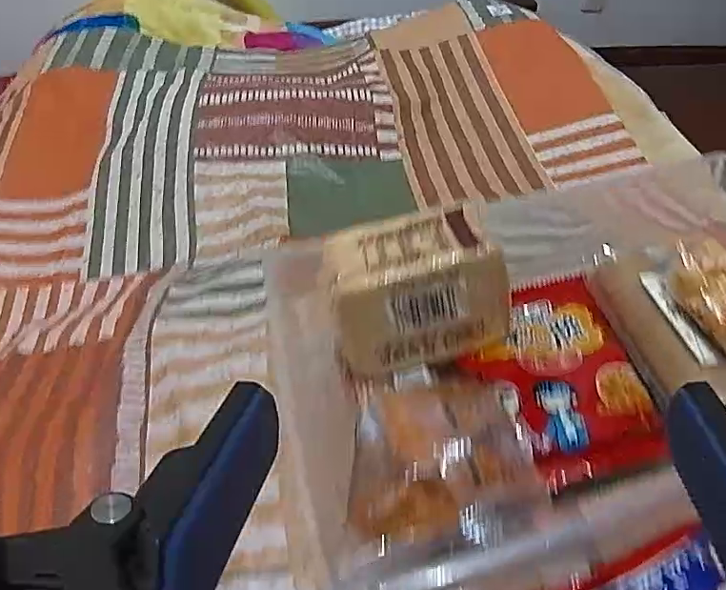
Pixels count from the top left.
Measure how far the surface at 430,180 and the surface at 410,220 are from each other.
281 millimeters.
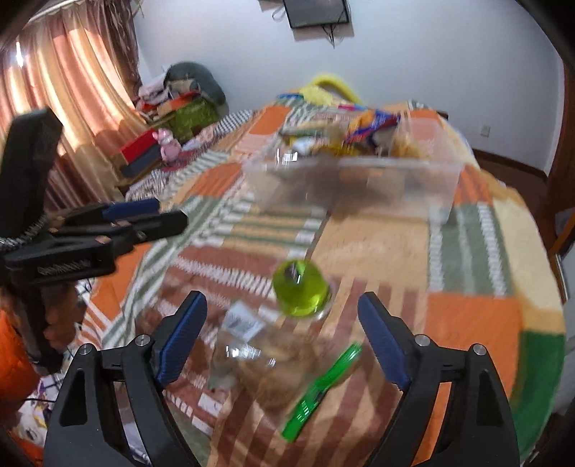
Measure how far the surface at 146,154 and the surface at 307,64 are from each other.
1240 millimeters.
